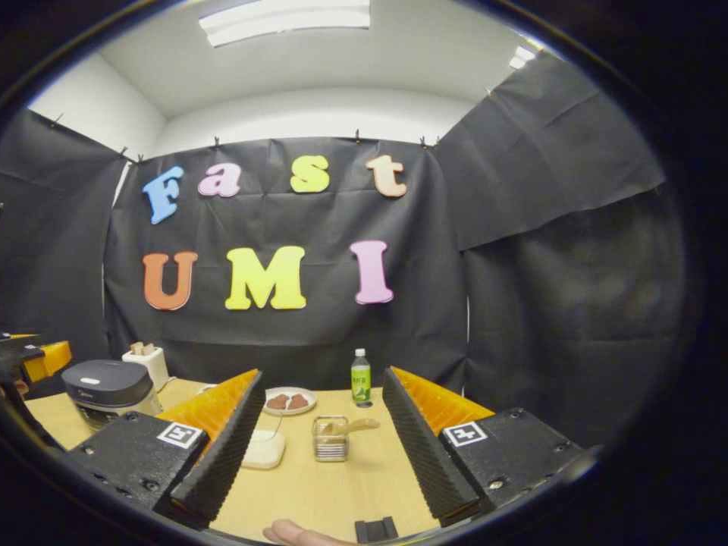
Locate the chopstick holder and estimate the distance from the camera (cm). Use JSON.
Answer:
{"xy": [329, 441], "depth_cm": 38.8}

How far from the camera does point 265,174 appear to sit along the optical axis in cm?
108.9

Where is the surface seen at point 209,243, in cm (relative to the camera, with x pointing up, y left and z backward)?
(16.8, 71.9, -96.4)

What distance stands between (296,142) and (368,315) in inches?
45.26

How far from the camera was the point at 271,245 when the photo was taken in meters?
1.049

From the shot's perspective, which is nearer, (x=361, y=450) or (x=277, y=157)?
(x=361, y=450)

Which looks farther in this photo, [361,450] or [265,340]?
[265,340]

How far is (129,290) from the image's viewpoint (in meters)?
0.754

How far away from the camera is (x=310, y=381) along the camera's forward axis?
0.947 metres

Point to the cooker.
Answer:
(107, 391)

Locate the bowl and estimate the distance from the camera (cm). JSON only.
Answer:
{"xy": [263, 448], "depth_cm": 38.0}

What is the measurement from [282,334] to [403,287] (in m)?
0.592

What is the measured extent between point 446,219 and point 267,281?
3.142ft

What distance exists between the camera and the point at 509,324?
33.32 inches

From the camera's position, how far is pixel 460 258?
115.5 cm

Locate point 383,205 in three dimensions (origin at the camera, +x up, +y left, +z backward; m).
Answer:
(0.388, -0.107, -1.185)

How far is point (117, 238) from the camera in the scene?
734 mm

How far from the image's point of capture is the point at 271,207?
1.077 metres

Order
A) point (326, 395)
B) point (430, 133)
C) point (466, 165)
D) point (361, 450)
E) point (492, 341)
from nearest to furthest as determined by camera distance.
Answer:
1. point (361, 450)
2. point (326, 395)
3. point (492, 341)
4. point (466, 165)
5. point (430, 133)

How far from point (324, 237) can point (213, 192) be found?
64.8 cm
